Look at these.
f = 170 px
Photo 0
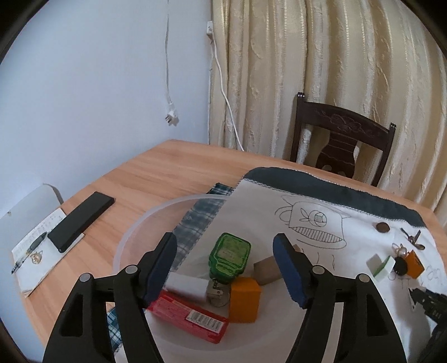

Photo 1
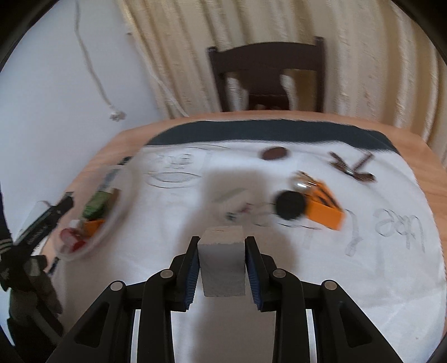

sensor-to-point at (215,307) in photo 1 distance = 0.137m
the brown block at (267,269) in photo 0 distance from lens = 0.177m
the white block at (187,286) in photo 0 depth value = 0.147m
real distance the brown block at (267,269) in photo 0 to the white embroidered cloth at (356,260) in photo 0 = 0.160m
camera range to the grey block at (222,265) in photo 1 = 0.103m
